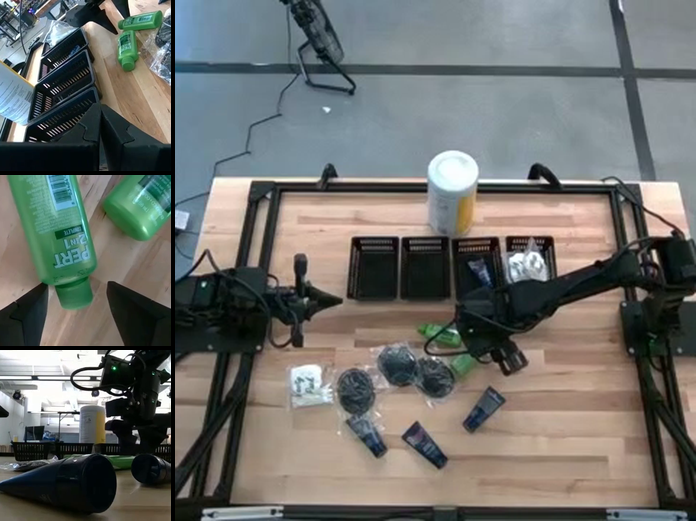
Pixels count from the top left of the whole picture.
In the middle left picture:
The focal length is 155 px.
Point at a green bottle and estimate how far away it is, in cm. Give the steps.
Pixel: (52, 227)
Edge pixels: (29, 245), (89, 229)
Span in the image = sqrt((89 - 29)^2 + (245 - 229)^2) = 62 px
Physical span ≈ 3.6 cm
Distance = focal length * physical span / span in the image = 155 * 3.6 / 62 = 9.0 cm
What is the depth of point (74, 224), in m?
0.087
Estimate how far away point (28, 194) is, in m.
0.083
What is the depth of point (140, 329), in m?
0.068
